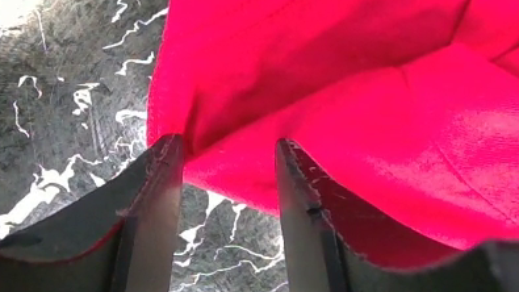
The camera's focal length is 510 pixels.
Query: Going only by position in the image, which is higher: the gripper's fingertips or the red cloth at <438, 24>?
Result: The red cloth at <438, 24>.
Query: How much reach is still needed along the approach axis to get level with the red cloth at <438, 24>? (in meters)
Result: 0.027 metres.
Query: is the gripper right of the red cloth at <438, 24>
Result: No.
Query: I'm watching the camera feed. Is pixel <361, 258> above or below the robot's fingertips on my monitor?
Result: Below.
